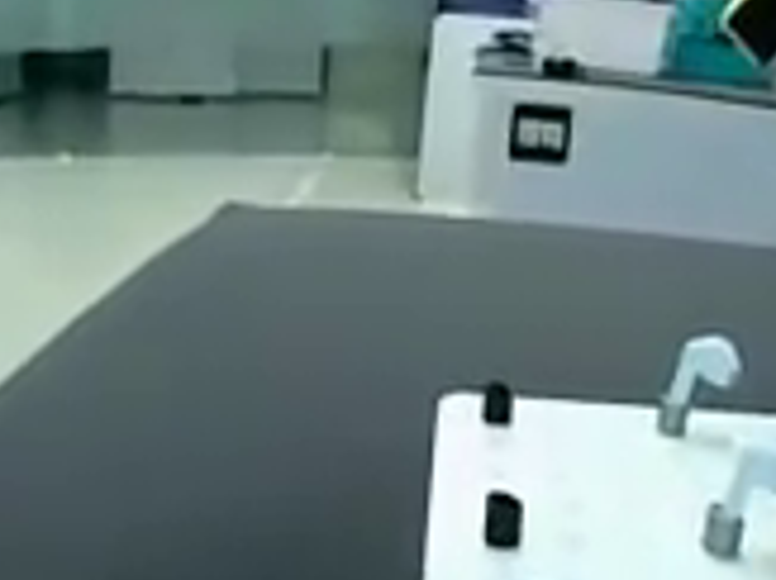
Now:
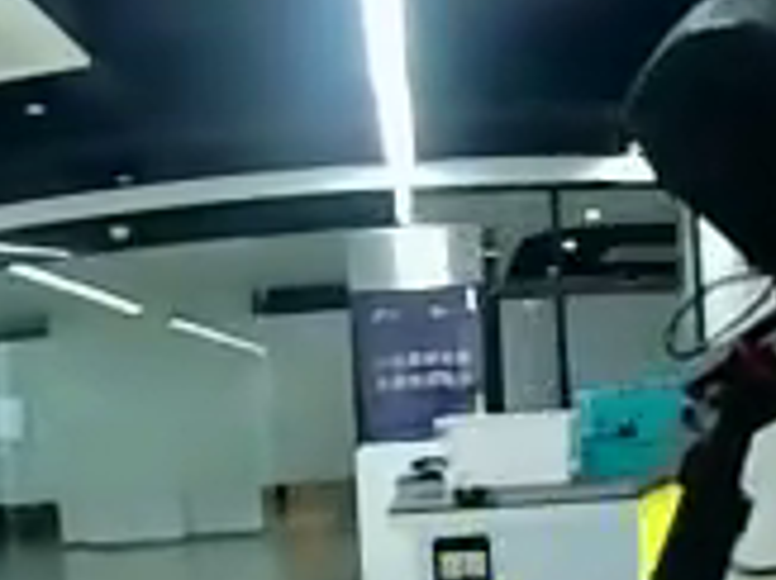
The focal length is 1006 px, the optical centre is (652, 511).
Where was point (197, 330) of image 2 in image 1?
out of view
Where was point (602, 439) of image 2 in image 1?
[696, 41]
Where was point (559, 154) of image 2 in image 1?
out of view
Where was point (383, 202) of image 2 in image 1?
out of view
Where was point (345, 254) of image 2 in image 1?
out of view
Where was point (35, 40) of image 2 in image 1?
out of view
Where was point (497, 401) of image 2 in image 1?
out of view
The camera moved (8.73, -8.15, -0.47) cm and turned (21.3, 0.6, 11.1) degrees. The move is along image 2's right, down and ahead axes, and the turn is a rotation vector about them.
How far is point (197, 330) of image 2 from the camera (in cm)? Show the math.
Match in image 1: out of view, so can't triangulate
Depth by eye: about 471.8 cm
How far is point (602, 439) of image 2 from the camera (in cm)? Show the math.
Match in image 1: (696, 41)
Lens distortion: too large to triangulate
Depth by eye: about 323.8 cm
